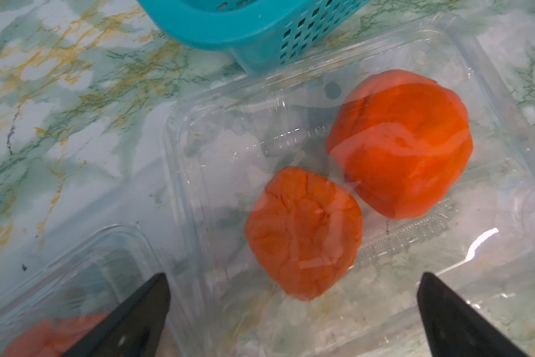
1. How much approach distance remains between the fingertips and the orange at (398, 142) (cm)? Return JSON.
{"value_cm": 5}
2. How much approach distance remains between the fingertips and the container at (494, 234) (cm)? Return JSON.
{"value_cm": 7}
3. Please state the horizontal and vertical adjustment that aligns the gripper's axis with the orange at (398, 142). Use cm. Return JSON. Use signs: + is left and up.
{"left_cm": -5, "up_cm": 3}
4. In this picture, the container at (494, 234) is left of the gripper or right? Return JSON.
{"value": "right"}
